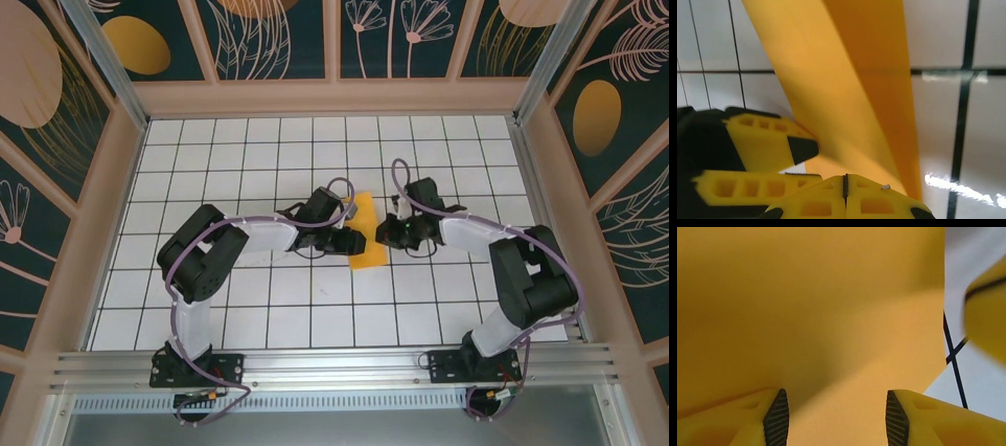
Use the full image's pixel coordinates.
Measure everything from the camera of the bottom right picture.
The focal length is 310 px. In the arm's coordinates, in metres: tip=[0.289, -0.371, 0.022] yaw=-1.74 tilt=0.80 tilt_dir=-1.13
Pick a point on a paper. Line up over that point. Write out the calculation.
Paper: at (779, 242)
Going straight down, the gripper lands at: (812, 391)
Error right in the picture ≈ -0.014 m
Error up in the picture ≈ 0.048 m
Picture right, in the arm's axes = (cos(yaw), sin(yaw)) = (cos(-1.74), sin(-1.74)) = (-0.168, -0.986)
Picture up, in the arm's axes = (-sin(yaw), cos(yaw)) = (0.986, -0.168)
Move = error right · picture right + error up · picture up = -0.014 · (-0.168, -0.986) + 0.048 · (0.986, -0.168) = (0.050, 0.006) m
Goal = tip + move = (0.289, -0.371) + (0.050, 0.006) = (0.339, -0.365) m
Length of the move = √(0.050² + 0.006²) = 0.050 m
Already lined up (within 0.02 m)? 0.050 ≥ 0.02, so no
